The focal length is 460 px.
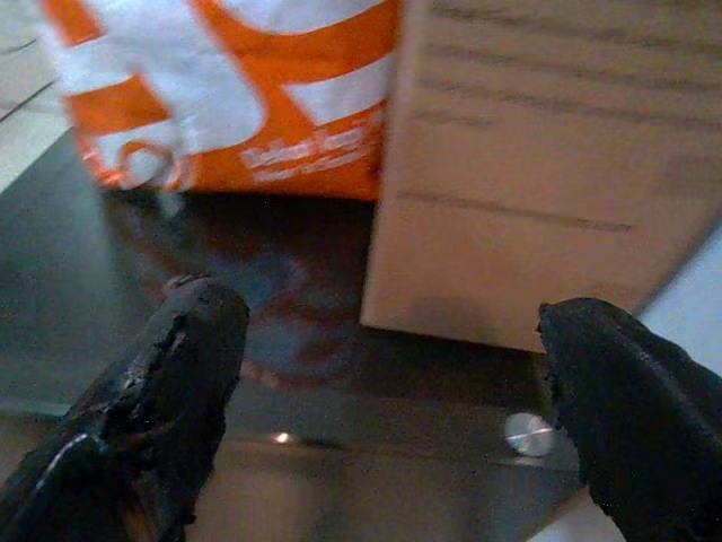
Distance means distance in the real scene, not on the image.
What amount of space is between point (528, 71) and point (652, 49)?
5.3 centimetres

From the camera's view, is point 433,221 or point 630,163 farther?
point 433,221

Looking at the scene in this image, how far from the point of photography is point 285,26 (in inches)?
12.86

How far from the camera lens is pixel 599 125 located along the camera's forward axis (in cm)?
22.9

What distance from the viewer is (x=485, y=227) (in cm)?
28.5

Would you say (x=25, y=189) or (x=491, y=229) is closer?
(x=491, y=229)

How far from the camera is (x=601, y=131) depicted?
9.09 inches

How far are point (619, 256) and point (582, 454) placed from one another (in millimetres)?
240

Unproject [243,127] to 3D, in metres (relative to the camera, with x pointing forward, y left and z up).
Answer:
(0.383, 0.098, 0.117)

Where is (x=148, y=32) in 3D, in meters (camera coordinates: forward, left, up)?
(0.342, 0.160, 0.177)

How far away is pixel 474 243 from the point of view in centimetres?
29.5

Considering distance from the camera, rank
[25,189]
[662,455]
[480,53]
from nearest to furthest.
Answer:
[662,455]
[480,53]
[25,189]

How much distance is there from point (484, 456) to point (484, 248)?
0.15m

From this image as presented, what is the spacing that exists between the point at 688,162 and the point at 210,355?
0.26 meters

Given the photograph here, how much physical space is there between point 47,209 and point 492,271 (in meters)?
0.41

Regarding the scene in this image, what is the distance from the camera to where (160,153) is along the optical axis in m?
0.41

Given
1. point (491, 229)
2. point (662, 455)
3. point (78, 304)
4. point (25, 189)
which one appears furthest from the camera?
point (25, 189)

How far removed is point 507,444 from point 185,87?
14.37 inches

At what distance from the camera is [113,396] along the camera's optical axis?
0.203ft

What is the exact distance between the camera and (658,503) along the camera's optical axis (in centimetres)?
6.8

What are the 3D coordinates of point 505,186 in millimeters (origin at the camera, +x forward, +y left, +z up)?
(262, -85, 46)

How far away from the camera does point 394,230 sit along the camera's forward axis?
299mm

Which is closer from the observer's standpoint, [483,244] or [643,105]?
[643,105]
